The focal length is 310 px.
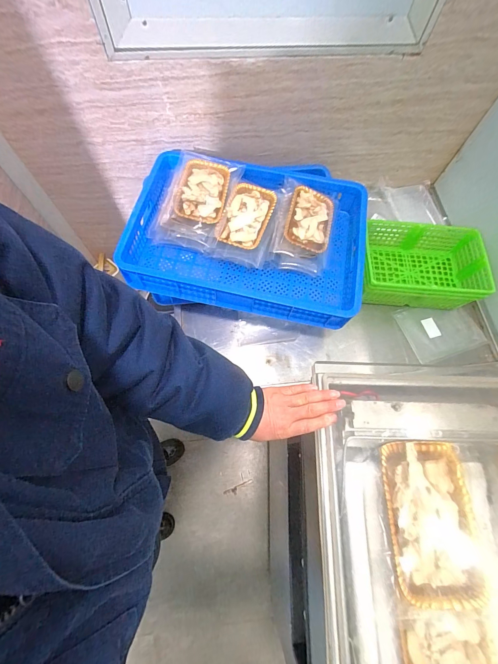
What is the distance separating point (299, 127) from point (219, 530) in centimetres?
137.5

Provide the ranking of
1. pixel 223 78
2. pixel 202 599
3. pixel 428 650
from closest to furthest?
pixel 428 650
pixel 223 78
pixel 202 599

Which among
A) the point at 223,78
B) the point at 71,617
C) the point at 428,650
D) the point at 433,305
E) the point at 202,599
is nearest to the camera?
the point at 71,617

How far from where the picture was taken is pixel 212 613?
104.5 centimetres

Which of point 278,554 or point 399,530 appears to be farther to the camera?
point 278,554

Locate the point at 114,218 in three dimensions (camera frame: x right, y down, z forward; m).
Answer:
(-0.501, -0.421, 1.146)

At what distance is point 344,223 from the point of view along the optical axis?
91.1 centimetres

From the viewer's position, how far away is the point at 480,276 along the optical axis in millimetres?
859

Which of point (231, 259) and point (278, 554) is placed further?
point (278, 554)

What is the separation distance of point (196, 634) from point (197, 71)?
166.4cm

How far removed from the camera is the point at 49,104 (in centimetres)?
77.7

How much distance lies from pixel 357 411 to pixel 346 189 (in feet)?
2.212

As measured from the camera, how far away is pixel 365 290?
0.854 metres

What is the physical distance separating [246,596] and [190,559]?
227mm

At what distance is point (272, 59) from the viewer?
0.745 metres

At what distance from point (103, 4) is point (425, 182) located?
102.8 cm

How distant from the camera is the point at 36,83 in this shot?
729mm

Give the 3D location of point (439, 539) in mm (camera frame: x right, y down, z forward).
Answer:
(259, 281, 418)

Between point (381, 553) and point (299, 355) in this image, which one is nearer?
point (381, 553)

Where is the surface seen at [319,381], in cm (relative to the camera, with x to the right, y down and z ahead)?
(11.0, 7.7, 48.2)

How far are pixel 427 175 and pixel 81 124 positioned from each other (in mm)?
1089

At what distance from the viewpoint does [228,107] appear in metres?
0.841

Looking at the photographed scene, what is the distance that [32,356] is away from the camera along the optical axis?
173mm
